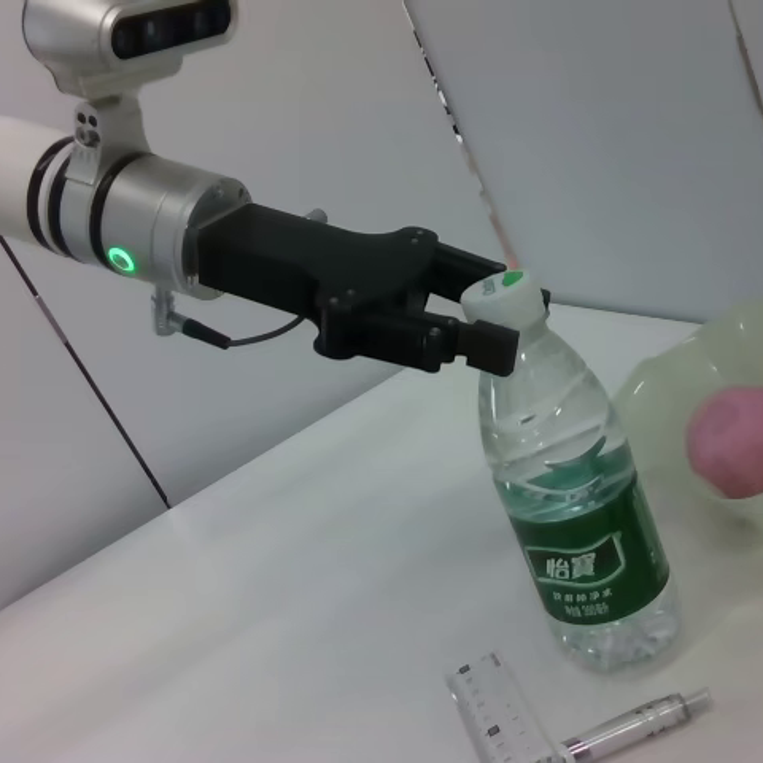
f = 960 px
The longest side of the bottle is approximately 7.0 inches.
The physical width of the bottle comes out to 2.3 inches.
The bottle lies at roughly 15.3 inches from the camera.
